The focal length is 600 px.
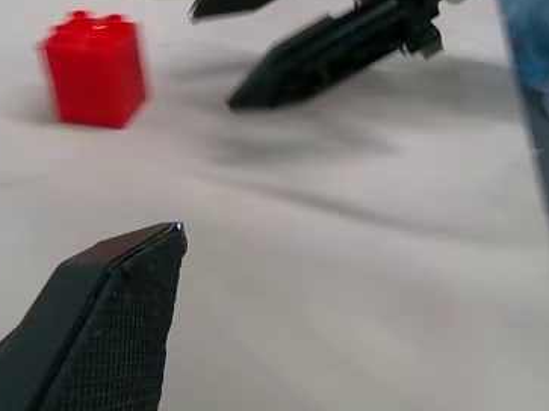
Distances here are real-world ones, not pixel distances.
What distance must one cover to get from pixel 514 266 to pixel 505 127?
97mm

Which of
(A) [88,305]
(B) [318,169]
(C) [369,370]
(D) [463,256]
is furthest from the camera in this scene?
(B) [318,169]

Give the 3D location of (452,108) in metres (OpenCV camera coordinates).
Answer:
(0.088, -0.048, 0.287)

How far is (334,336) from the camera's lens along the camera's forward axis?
0.581ft

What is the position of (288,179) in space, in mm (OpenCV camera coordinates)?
(6, -11, 239)

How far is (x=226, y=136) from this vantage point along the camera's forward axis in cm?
26.2

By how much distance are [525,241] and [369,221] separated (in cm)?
5.9

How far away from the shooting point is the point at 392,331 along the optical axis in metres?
0.180

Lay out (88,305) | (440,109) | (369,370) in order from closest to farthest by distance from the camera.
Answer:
(88,305), (369,370), (440,109)

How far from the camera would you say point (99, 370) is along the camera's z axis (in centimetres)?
7.0

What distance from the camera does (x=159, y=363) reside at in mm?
91

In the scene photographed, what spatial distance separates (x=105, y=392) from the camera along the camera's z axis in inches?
2.81

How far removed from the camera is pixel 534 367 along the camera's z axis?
170 millimetres

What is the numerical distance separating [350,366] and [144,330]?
98 millimetres

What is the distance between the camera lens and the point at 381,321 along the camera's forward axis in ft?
0.600

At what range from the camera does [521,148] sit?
0.860 ft

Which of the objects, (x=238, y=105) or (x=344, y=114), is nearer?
(x=238, y=105)

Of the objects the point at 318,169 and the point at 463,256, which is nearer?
the point at 463,256

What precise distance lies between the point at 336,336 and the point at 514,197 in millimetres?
106

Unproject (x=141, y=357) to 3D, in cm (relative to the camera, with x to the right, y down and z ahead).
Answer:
(-1.8, 2.1, 8.3)

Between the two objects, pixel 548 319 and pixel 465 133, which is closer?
pixel 548 319

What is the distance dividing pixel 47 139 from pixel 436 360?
0.602 ft

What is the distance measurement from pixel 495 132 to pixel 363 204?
88 millimetres
